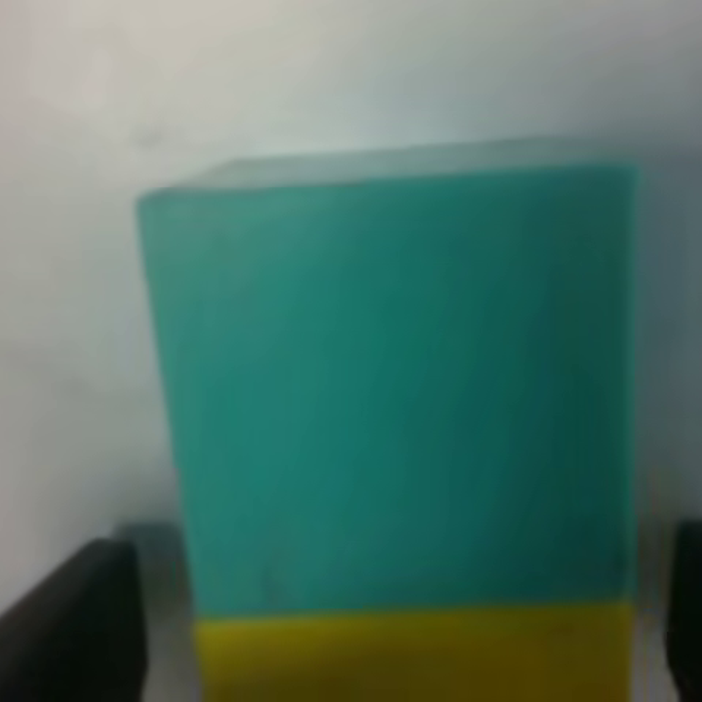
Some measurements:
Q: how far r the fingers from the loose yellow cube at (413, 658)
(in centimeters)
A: 2.4 centimeters
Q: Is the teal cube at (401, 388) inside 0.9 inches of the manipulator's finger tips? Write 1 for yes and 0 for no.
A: 0
